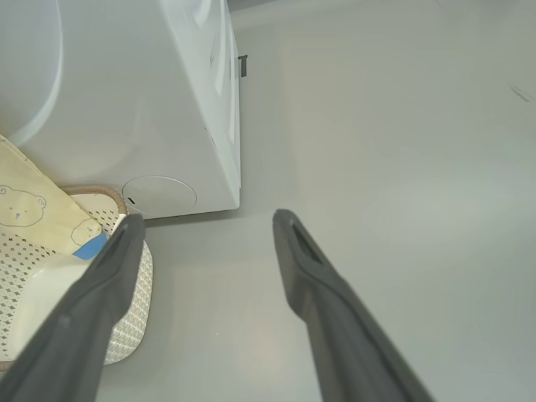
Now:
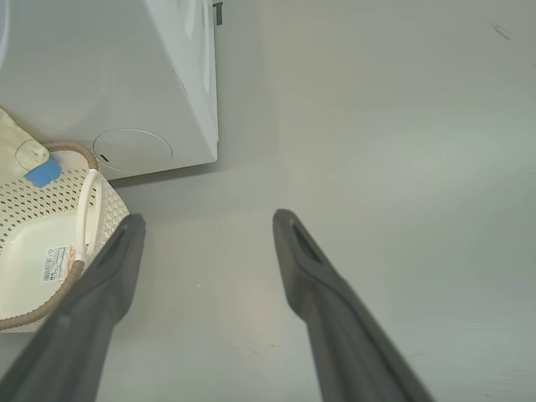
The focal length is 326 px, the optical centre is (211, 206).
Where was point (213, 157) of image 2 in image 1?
[235, 203]
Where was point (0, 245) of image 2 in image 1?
[23, 278]
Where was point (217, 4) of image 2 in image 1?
[242, 57]
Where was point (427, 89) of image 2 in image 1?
[446, 146]
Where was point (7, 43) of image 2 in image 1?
[55, 99]
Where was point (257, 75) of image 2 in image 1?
[279, 125]
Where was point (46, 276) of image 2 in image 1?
hidden
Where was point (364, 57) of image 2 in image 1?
[383, 112]
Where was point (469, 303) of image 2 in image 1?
[494, 368]
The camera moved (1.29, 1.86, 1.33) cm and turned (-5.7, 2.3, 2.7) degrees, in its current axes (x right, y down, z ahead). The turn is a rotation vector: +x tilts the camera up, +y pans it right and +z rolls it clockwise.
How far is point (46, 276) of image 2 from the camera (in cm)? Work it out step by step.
In image 1: hidden, so can't triangulate
Estimated depth ≈ 51.4 cm
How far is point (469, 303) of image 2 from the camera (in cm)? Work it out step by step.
In image 1: (494, 368)
Lens distortion: too large to triangulate
Estimated depth ≈ 36.1 cm
